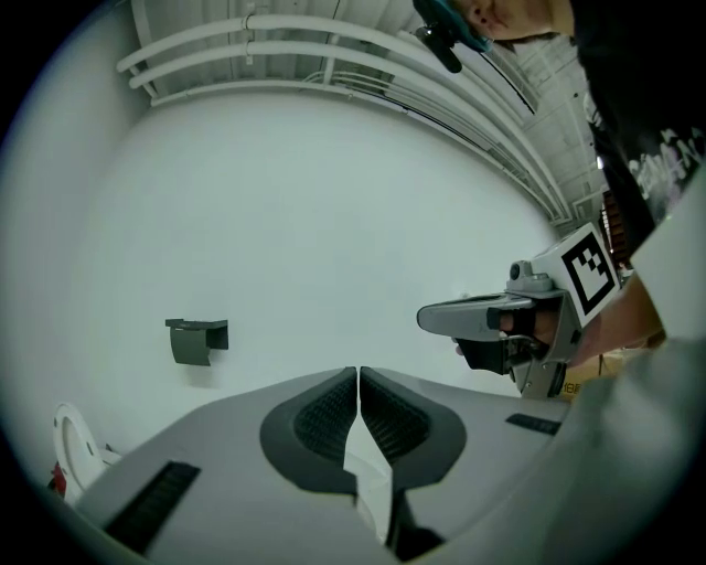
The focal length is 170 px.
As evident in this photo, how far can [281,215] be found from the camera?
58.1 cm

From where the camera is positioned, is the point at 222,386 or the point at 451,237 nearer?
the point at 222,386

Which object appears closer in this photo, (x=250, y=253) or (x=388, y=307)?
(x=250, y=253)

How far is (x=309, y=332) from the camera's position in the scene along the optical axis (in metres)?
0.547

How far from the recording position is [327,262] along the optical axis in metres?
0.606

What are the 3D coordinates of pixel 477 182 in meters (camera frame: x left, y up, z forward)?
(-1.040, 0.860, 1.108)

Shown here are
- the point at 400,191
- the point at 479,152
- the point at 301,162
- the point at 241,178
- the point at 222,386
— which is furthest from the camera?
the point at 479,152

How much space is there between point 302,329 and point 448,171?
4.484 feet

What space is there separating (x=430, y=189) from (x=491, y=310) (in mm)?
1009

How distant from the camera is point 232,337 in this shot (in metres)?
0.466

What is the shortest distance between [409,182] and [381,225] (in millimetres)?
381

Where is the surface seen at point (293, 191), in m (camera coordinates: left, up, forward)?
(0.253, 0.377, 0.611)

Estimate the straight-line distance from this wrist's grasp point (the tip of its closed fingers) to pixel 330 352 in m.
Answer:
0.496

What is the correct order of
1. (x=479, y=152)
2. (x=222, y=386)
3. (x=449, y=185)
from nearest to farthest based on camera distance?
(x=222, y=386), (x=449, y=185), (x=479, y=152)

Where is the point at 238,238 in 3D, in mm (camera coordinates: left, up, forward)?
(423, 160, 520)

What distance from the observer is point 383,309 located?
64.3 centimetres

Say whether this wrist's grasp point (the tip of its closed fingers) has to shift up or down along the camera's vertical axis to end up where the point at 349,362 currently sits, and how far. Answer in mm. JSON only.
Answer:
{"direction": "down", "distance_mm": 237}

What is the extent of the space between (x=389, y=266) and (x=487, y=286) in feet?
2.368

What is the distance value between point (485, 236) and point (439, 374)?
0.976 m

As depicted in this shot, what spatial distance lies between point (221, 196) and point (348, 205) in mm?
531

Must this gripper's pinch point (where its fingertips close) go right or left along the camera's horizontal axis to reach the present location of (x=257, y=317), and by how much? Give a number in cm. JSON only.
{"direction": "left", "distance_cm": 33.5}

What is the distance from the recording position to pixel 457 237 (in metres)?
0.863

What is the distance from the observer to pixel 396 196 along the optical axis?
30.24 inches

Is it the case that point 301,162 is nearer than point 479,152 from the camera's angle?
Yes

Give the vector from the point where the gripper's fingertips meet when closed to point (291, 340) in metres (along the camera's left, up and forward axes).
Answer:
(0.223, -0.141, 0.415)

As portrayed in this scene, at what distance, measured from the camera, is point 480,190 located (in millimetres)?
1096

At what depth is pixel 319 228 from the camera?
2.026ft
